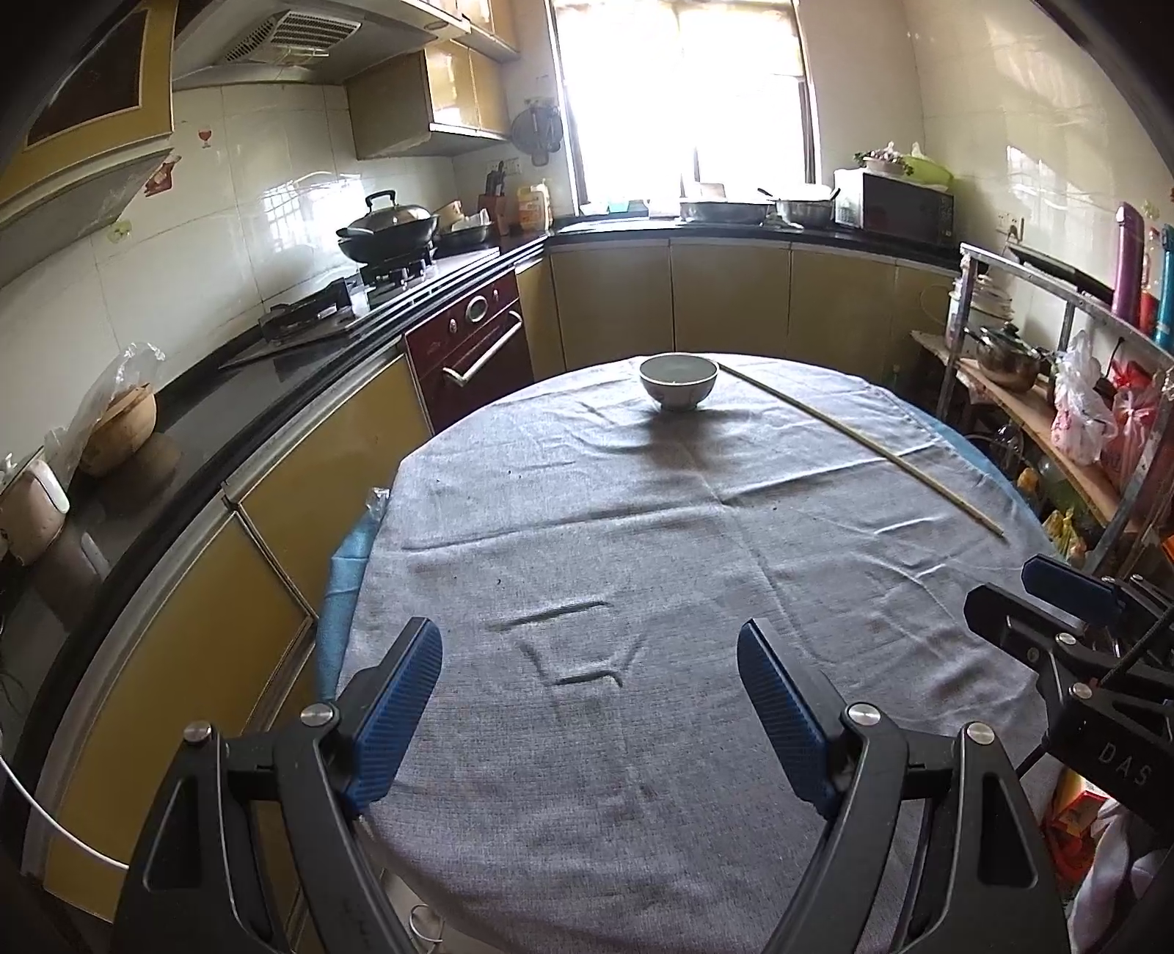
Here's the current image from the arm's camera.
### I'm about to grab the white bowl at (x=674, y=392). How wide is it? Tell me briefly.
It measures about 0.100 metres.

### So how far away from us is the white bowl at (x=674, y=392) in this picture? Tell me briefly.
Estimated at 0.590 metres.

